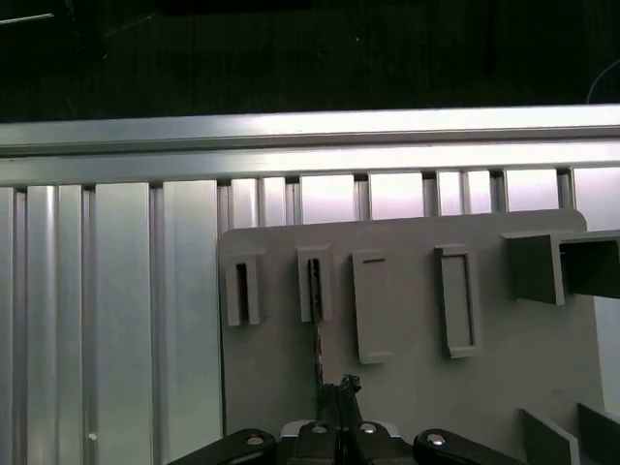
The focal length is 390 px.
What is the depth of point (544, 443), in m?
0.189
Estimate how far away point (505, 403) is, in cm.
21.0
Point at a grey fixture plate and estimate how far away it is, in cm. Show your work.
Pixel: (450, 354)
Edges: (223, 351), (596, 330)
Size in the image = √((596 − 223)² + (351 − 330)²) = 374 px
Actual size ≈ 20.9 cm
Depth = focal length × actual size ÷ size in the image = 390 × 20.9 ÷ 374 = 21.8 cm
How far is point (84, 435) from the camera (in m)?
0.216
